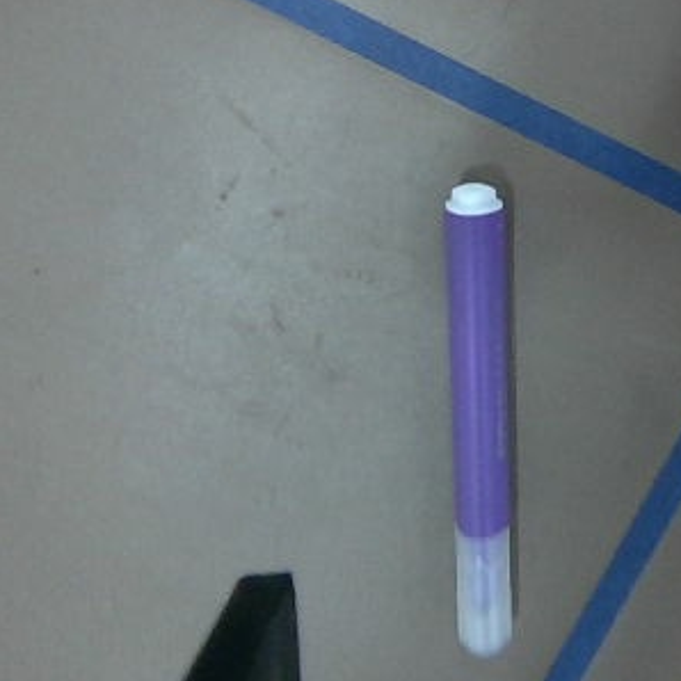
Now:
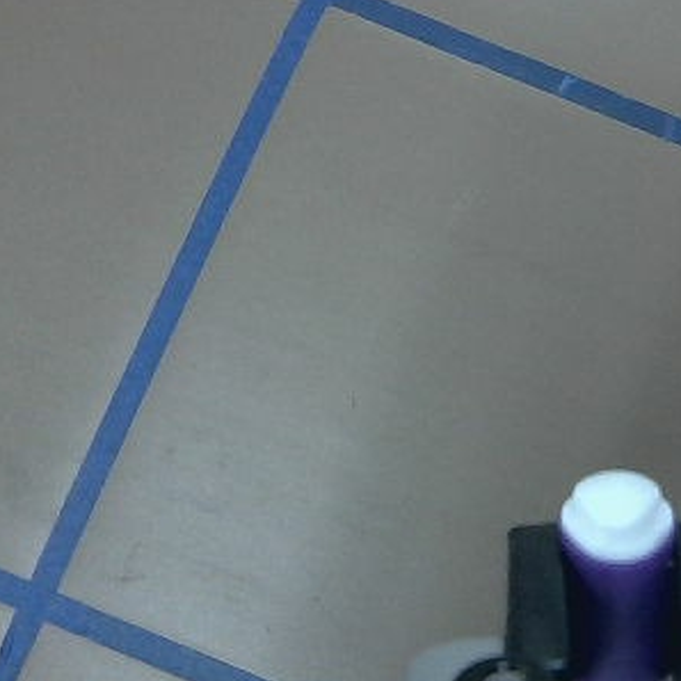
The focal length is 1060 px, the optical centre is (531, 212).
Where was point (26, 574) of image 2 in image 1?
out of view
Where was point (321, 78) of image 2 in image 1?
out of view
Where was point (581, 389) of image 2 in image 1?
out of view
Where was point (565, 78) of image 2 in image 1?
out of view
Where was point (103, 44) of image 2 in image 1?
out of view
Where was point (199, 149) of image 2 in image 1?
out of view
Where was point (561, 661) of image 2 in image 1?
on the gripper
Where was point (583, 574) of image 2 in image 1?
on the gripper
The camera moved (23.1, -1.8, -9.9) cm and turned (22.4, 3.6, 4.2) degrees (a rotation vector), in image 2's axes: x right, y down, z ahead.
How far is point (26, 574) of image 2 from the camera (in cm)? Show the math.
Match in image 1: out of view, so can't triangulate
Depth ~ 36.7 cm
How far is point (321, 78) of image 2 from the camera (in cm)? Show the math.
Match in image 1: out of view, so can't triangulate
Depth ~ 40.0 cm
